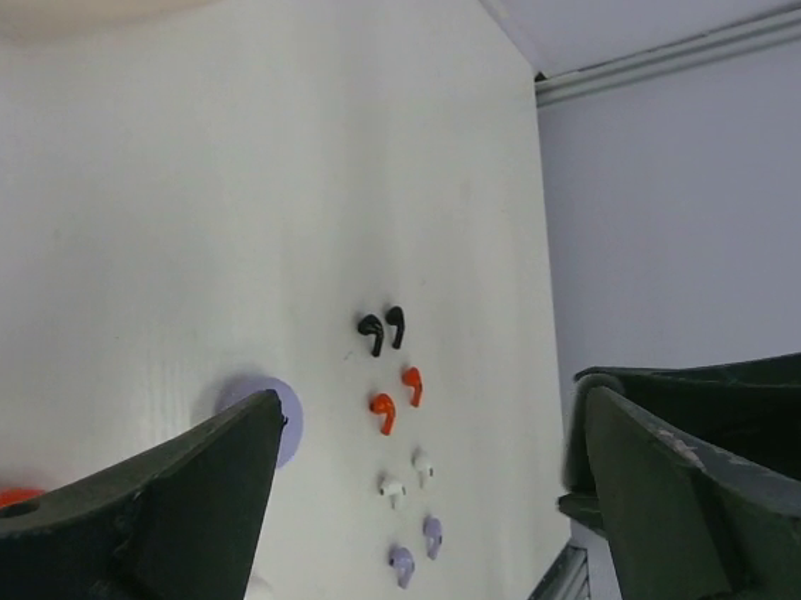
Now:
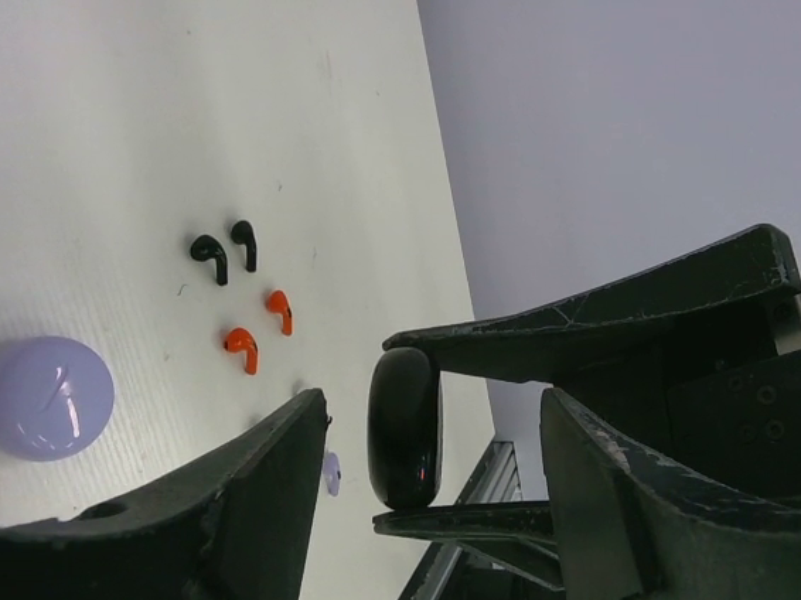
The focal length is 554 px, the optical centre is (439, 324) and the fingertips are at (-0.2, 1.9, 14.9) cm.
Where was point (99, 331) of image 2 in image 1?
[295, 379]
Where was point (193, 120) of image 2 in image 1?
[372, 225]
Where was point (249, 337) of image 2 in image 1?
[390, 403]
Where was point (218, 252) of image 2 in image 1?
[378, 329]
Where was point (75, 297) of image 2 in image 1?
[284, 351]
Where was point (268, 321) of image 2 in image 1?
[403, 392]
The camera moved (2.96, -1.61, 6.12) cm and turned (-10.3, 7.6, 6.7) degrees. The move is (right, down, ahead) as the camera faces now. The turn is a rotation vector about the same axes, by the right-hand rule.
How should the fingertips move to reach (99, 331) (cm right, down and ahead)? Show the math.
In image 1: (295, 379)
Lens distortion: small
Without the rotation = (295, 379) rotated by (10.3, -7.6, -6.7) degrees = (216, 301)
Parallax in x = 216 − 99 = 117 px
Pixels from centre = 216 − 439 = -223 px
Depth = (focal length × move right − pixels from centre × move ahead) / parallax = (554 × 2.96 − (-223) × 6.12) / 117 = (1639.84 − (-1364.76)) / 117 = 3004.6 / 117 = 25.7 cm
Right of the camera ≈ -16.0 cm
Down from the camera ≈ 0.4 cm
Offset = (right, down, depth) − fingertips = (-16.0, 0.4, 25.7) − (-0.2, 1.9, 14.9) = (-15.8, -1.5, 10.8) cm
Would the fingertips close on that exact spot? no
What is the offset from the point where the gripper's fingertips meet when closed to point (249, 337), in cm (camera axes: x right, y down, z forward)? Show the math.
In image 1: (390, 403)
Lens distortion: small
Without the rotation = (390, 403) rotated by (10.3, -7.6, -6.7) degrees = (319, 313)
Parallax in x = 319 − 249 = 70 px
Pixels from centre = 319 − 439 = -120 px
Depth = (focal length × move right − pixels from centre × move ahead) / parallax = (554 × 2.96 − (-120) × 6.12) / 70 = (1639.84 − (-734.4)) / 70 = 2374.24 / 70 = 33.9 cm
Right of the camera = (x − centre x) × depth / focal length = (249 − 439) × 33.9 / 554 = -11.6 cm
Down from the camera = (y − centre y) × depth / focal length = (337 − 324) × 33.9 / 554 = 0.8 cm
Offset = (right, down, depth) − fingertips = (-11.6, 0.8, 33.9) − (-0.2, 1.9, 14.9) = (-11.4, -1.1, 19.0) cm
Would the fingertips close on that exact spot? no
